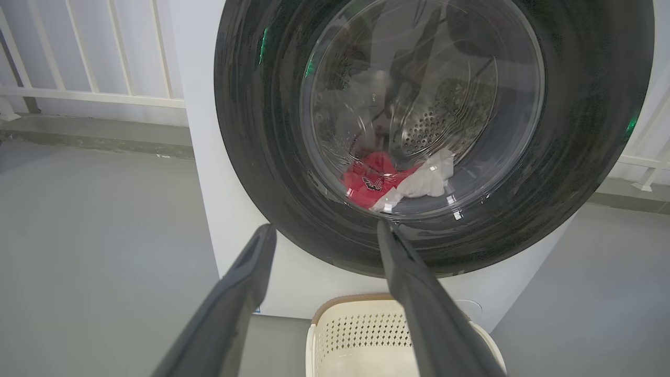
Check: the plain white cloth at <432, 178> nearer than 200 millimeters to camera? Answer yes or no. no
Please report the distance between the lens and the bright red jersey at <374, 181>. ~416 millimeters
What's the range from the camera to the large white front-loading washing machine at <209, 156>? ~342 millimeters
ok so the spot at pixel <379, 144> and the spot at pixel <539, 16>, which one is further away from the camera in this shot the spot at pixel <379, 144>
What depth does the camera see the spot at pixel <264, 35> at? ~254 millimeters
